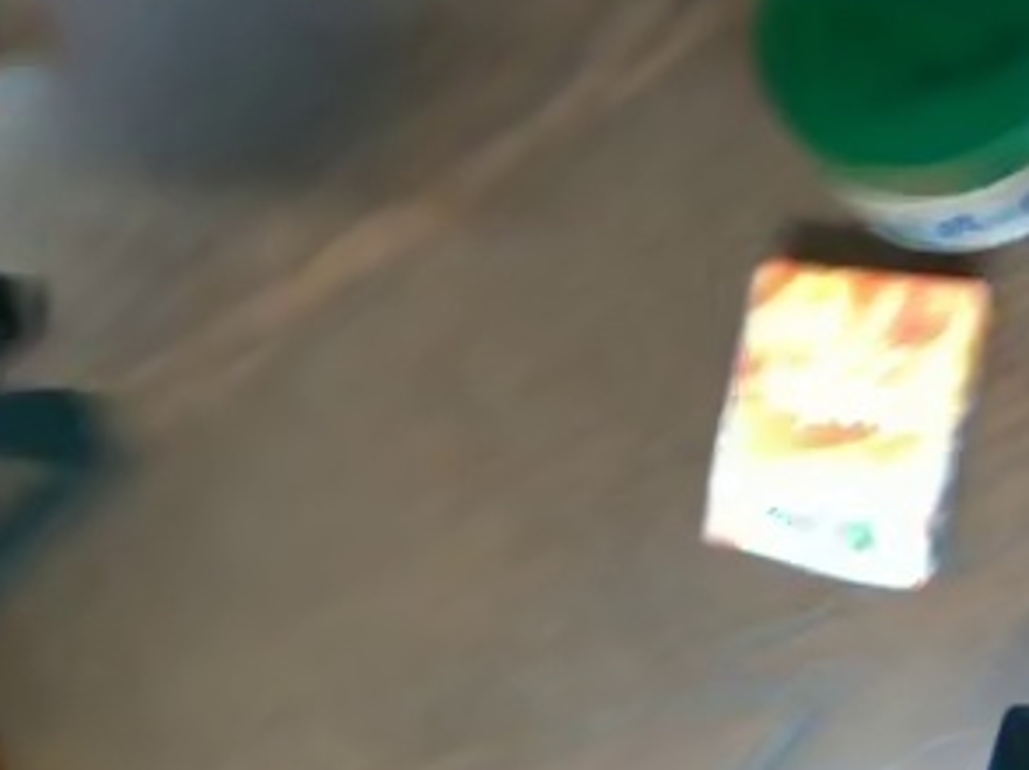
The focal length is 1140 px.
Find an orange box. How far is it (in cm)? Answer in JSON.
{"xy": [862, 337], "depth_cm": 27.3}
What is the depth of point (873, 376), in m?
0.27
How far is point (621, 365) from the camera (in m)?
0.34
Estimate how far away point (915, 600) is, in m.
0.29
